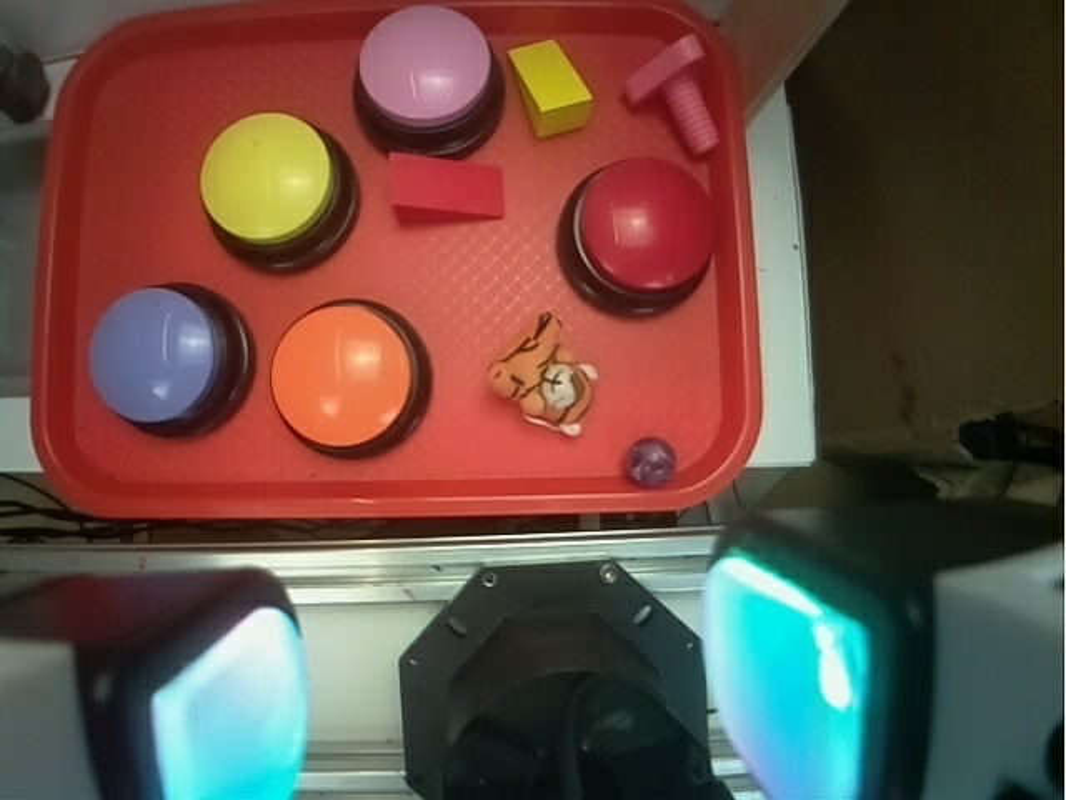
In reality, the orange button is 73 millimeters wide.
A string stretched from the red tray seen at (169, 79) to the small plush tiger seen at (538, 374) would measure 295 millimeters.
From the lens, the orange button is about 281 millimeters away.
